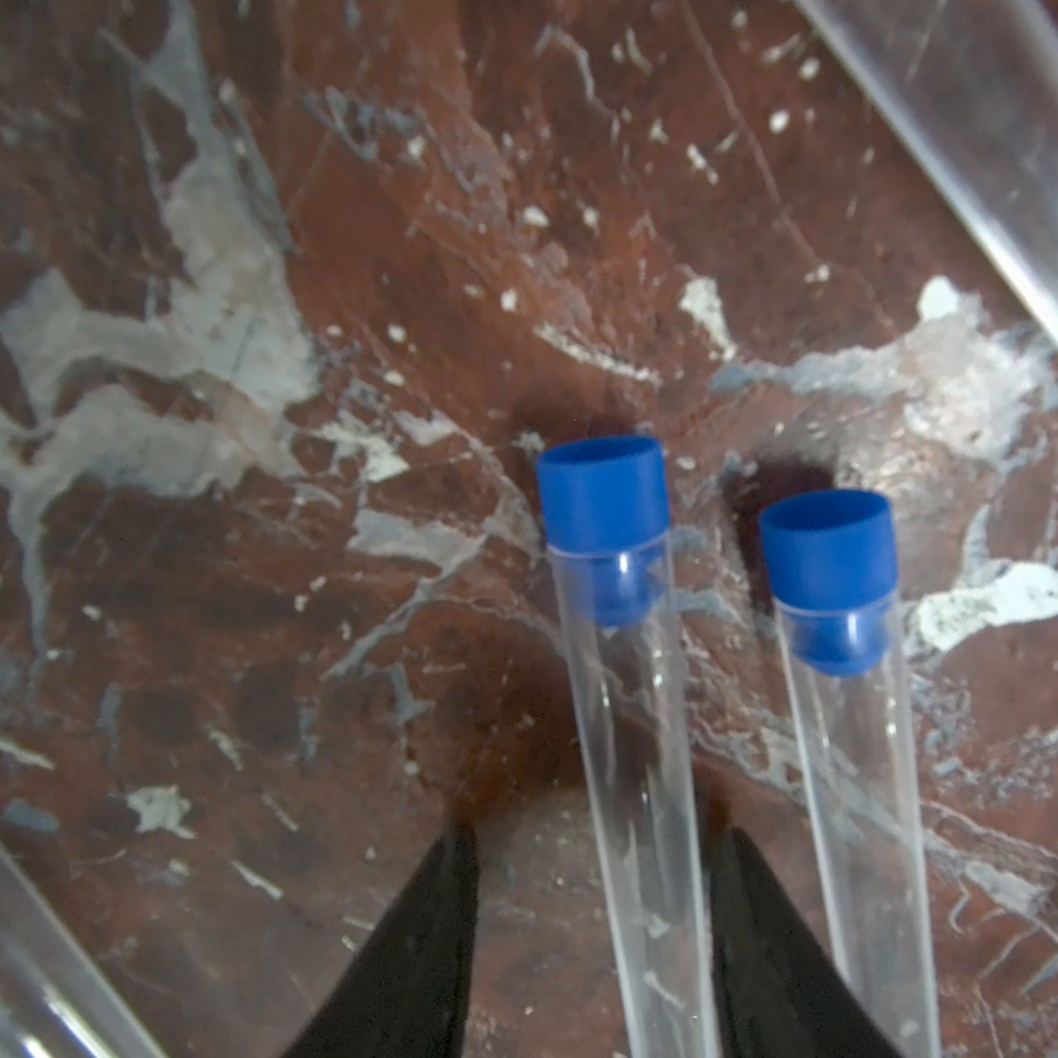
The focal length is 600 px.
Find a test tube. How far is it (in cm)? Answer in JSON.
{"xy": [615, 729], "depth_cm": 9.0}
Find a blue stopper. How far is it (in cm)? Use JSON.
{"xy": [827, 534], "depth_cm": 6.9}
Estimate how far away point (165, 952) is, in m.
0.101
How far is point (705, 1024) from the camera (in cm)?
10.9
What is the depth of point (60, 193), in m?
0.070
